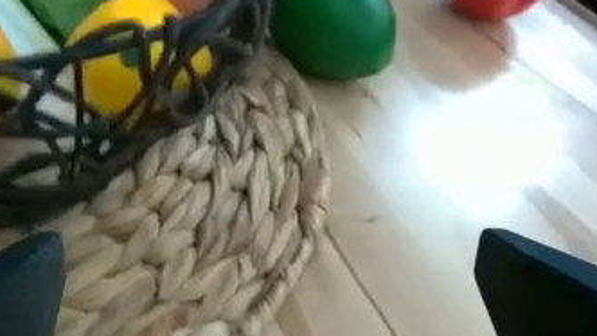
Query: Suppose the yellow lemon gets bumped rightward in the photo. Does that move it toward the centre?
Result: yes
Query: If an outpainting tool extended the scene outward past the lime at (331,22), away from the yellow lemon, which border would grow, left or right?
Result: right
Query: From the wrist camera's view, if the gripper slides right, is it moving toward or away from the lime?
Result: toward
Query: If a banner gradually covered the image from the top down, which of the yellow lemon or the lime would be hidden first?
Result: the lime
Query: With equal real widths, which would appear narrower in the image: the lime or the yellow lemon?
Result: the lime
